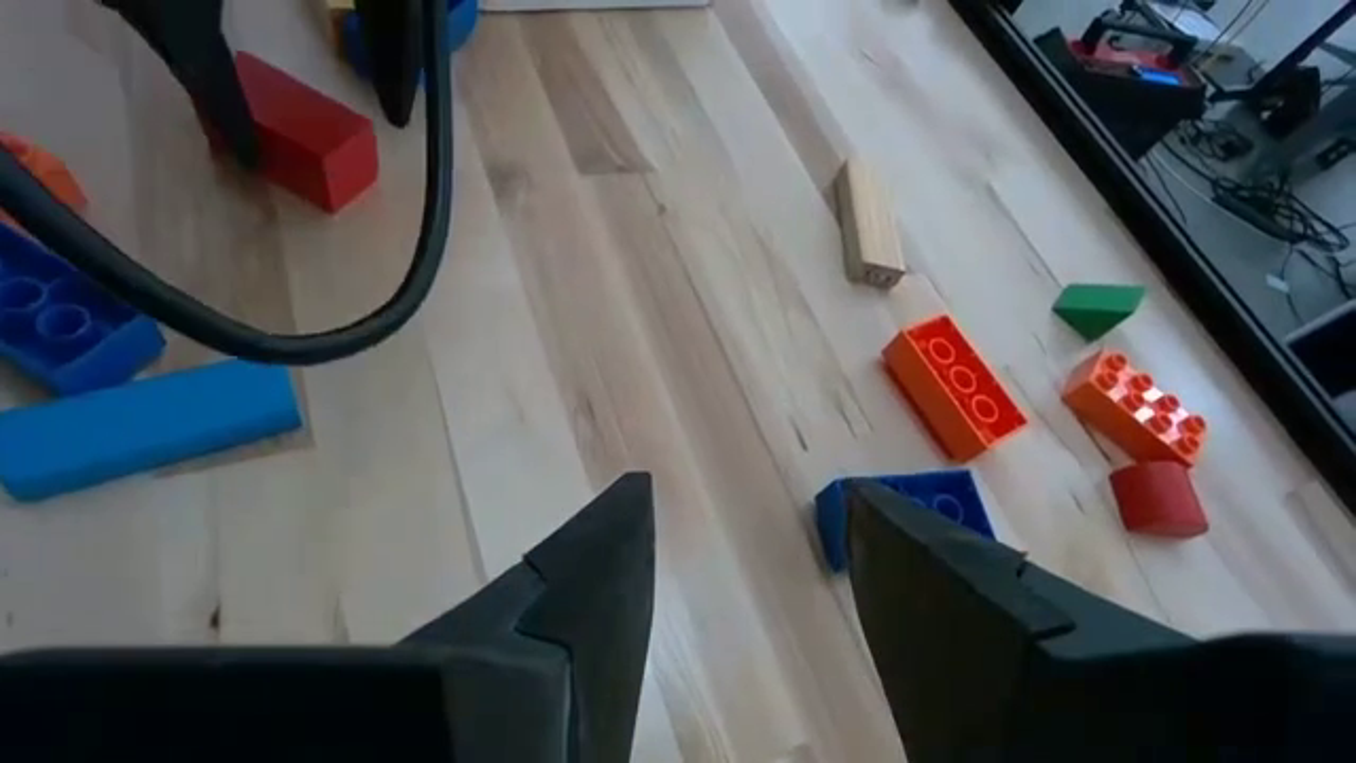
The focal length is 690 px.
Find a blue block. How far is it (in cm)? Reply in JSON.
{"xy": [100, 435], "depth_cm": 20.2}
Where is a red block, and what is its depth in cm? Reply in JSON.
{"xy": [1151, 486], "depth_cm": 31.8}
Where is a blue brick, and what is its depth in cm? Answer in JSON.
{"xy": [77, 340], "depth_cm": 20.6}
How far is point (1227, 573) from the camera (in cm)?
32.7
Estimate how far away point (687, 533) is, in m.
0.256
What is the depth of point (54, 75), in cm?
27.4
